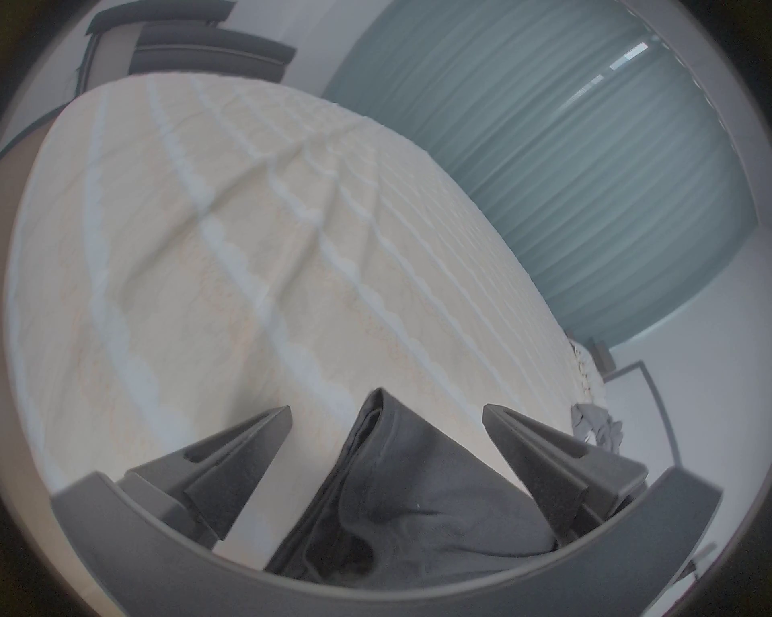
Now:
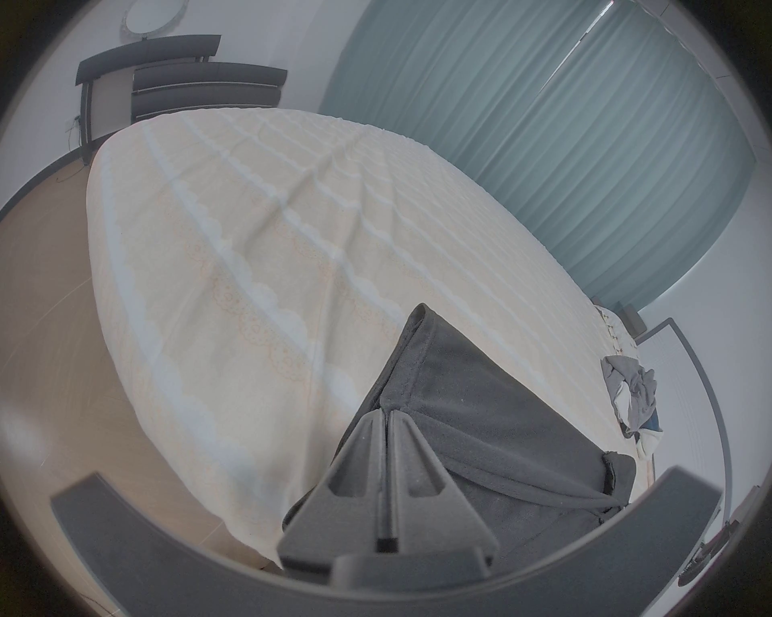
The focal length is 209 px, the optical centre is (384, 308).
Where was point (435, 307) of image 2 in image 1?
[399, 390]
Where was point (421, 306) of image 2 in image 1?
[378, 393]
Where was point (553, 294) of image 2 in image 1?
[535, 333]
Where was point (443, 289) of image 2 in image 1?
[419, 353]
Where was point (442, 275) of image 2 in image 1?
[421, 328]
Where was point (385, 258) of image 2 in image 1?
[342, 306]
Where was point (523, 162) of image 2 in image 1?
[521, 184]
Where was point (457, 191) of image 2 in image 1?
[451, 205]
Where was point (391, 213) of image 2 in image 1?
[365, 231]
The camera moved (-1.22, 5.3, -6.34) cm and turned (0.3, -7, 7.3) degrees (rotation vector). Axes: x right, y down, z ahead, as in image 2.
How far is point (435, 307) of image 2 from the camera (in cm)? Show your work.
In image 1: (399, 390)
Lens distortion: small
Corrected for the turn = (399, 390) rotated by (-0.3, 7, -7.3) degrees = (436, 389)
Parallax in y = 389 - 307 = 82 px
Pixels from centre = 389 - 308 = 81 px
Depth = (focal length * move down - pixels from centre * move ahead) / parallax = (209 * 5.3 - 81 * (-6.34)) / 82 = (1107.7 - (-513.54)) / 82 = 1621.24 / 82 = 19.8 cm
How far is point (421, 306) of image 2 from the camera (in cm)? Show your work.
In image 1: (378, 393)
Lens distortion: small
Corrected for the turn = (378, 393) rotated by (-0.3, 7, -7.3) degrees = (415, 393)
Parallax in y = 393 - 306 = 87 px
Pixels from centre = 393 - 308 = 85 px
Depth = (focal length * move down - pixels from centre * move ahead) / parallax = (209 * 5.3 - 85 * (-6.34)) / 87 = (1107.7 - (-538.9)) / 87 = 1646.6 / 87 = 18.9 cm
